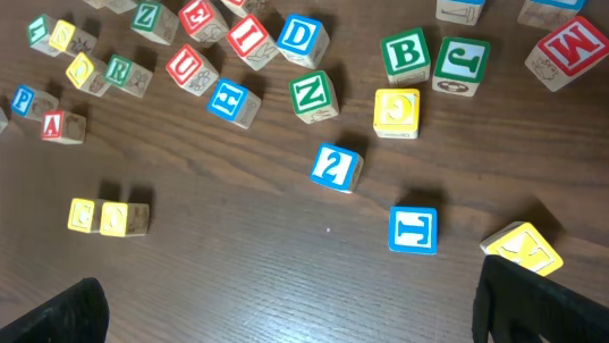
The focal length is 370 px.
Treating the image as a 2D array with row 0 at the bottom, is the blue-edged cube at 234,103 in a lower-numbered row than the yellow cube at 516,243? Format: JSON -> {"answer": "no"}
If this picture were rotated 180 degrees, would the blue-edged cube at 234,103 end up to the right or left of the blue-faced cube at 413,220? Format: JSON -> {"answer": "right"}
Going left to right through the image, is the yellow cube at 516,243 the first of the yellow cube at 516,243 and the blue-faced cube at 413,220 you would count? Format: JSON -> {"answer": "no"}
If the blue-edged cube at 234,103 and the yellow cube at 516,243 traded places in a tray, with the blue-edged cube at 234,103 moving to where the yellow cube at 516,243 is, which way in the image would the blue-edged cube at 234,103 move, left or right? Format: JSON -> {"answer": "right"}
